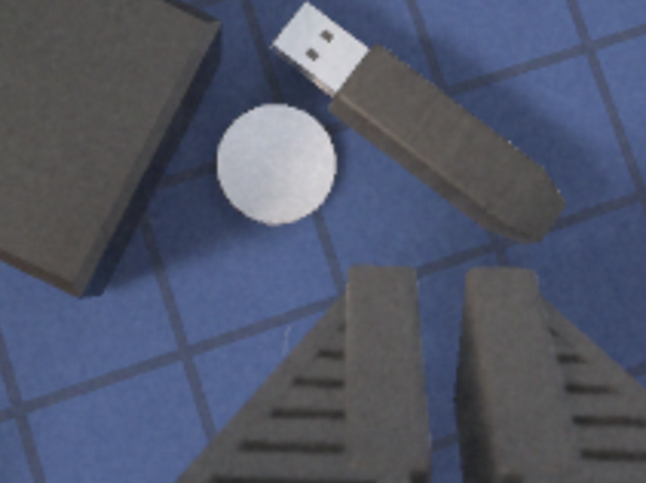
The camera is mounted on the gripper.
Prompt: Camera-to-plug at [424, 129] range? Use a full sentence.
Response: The range from the camera to the plug at [424, 129] is 14.1 cm.

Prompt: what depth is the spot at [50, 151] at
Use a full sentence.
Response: From where the picture was taken, the spot at [50, 151] is about 12.2 cm away.

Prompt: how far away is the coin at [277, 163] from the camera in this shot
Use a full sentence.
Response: The coin at [277, 163] sits 14.9 cm from the camera.

